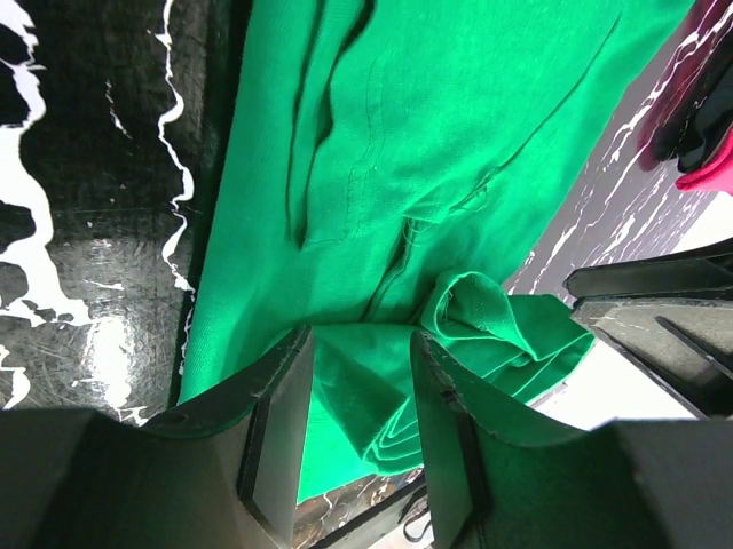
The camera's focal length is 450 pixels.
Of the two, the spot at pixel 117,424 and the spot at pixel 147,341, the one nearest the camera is the spot at pixel 117,424.
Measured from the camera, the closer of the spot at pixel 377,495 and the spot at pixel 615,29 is the spot at pixel 615,29.
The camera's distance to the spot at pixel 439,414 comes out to 0.091 m.
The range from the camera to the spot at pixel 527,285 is 0.348 m.
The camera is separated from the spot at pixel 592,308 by 0.210 m.
